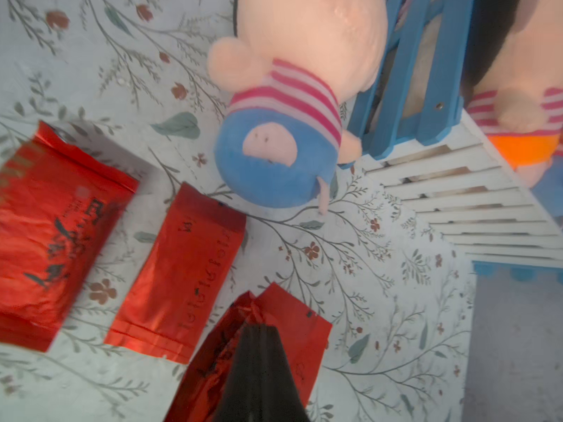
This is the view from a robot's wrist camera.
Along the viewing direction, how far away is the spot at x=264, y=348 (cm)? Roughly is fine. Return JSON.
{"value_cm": 8}
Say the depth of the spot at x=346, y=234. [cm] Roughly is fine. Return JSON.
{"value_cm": 25}
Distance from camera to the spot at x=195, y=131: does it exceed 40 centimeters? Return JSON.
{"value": false}
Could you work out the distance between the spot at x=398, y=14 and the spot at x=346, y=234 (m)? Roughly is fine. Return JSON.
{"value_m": 0.25}
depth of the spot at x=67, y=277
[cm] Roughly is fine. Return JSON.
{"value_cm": 11}
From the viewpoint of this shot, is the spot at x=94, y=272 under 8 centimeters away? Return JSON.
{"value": false}
